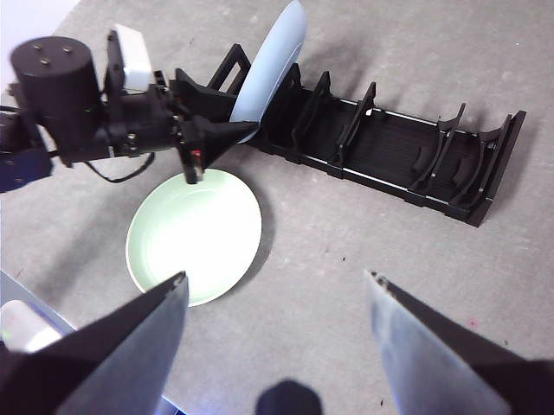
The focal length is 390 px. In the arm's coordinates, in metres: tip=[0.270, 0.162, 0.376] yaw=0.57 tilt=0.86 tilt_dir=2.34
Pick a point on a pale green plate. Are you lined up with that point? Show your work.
Pale green plate: at (196, 233)
Going straight down, the gripper lands at: (349, 366)
Offset right in the picture ≈ -0.205 m
Offset up in the picture ≈ 0.177 m
Picture right, in the arm's axes = (cos(yaw), sin(yaw)) = (cos(0.57), sin(0.57)) = (0.842, 0.540)
Picture up, in the arm's axes = (-sin(yaw), cos(yaw)) = (-0.540, 0.842)
Move = offset right × picture right + offset up × picture up = -0.205 × (0.842, 0.540) + 0.177 × (-0.540, 0.842) = (-0.268, 0.038) m
Target = tip + move = (0.270, 0.162) + (-0.268, 0.038) = (0.002, 0.200) m
Length of the move = √((-0.268)² + 0.038²) = 0.271 m
Lined up (within 0.02 m)? 0.271 ≥ 0.02, so no
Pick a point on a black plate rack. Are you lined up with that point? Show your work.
Black plate rack: at (407, 147)
Going straight down, the gripper lands at: (349, 366)
Offset right in the picture ≈ 0.097 m
Offset up in the picture ≈ 0.272 m
Picture right, in the arm's axes = (cos(yaw), sin(yaw)) = (cos(0.57), sin(0.57)) = (0.842, 0.540)
Picture up, in the arm's axes = (-sin(yaw), cos(yaw)) = (-0.540, 0.842)
Move = offset right × picture right + offset up × picture up = 0.097 × (0.842, 0.540) + 0.272 × (-0.540, 0.842) = (-0.065, 0.281) m
Target = tip + move = (0.270, 0.162) + (-0.065, 0.281) = (0.205, 0.443) m
Length of the move = √((-0.065)² + 0.281²) = 0.288 m
Lined up (within 0.02 m)? 0.288 ≥ 0.02, so no
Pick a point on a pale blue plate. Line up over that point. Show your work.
Pale blue plate: at (273, 61)
Going straight down, the gripper lands at: (349, 366)
Offset right in the picture ≈ -0.052 m
Offset up in the picture ≈ 0.296 m
Picture right, in the arm's axes = (cos(yaw), sin(yaw)) = (cos(0.57), sin(0.57)) = (0.842, 0.540)
Picture up, in the arm's axes = (-sin(yaw), cos(yaw)) = (-0.540, 0.842)
Move = offset right × picture right + offset up × picture up = -0.052 × (0.842, 0.540) + 0.296 × (-0.540, 0.842) = (-0.204, 0.221) m
Target = tip + move = (0.270, 0.162) + (-0.204, 0.221) = (0.066, 0.383) m
Length of the move = √((-0.204)² + 0.221²) = 0.301 m
Lined up to begin with (within 0.02 m)? 0.301 ≥ 0.02, so no
